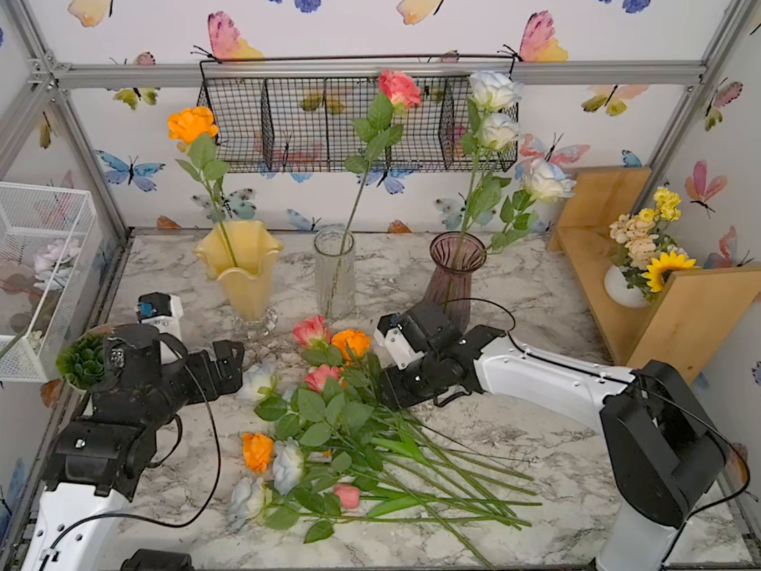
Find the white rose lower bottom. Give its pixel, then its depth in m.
(245, 501), 0.796 m
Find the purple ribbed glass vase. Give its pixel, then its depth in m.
(454, 255), 0.950 m
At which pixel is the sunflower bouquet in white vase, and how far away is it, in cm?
(637, 243), 88.5 cm
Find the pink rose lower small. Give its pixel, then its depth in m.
(350, 497), 0.833 m
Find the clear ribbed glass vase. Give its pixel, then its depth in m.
(333, 254), 0.956 m
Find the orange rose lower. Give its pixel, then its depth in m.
(258, 448), 0.860 m
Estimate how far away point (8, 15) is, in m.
0.855
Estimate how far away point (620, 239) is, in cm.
91.4
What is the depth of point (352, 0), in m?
0.885
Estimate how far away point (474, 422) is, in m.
0.940
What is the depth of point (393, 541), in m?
0.816
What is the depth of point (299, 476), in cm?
83.0
